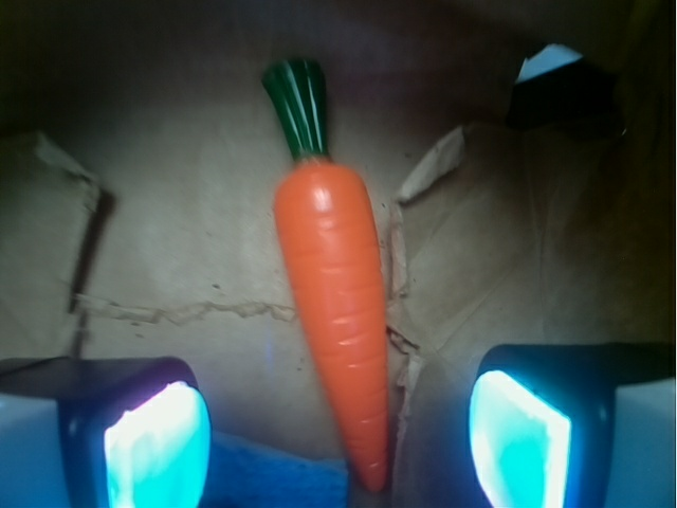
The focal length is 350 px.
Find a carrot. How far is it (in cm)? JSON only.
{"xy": [332, 307], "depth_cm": 9.4}
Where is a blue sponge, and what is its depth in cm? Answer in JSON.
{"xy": [277, 478], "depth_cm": 8.4}
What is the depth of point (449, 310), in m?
0.11
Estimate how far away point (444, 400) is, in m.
0.11
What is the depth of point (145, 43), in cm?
11.3
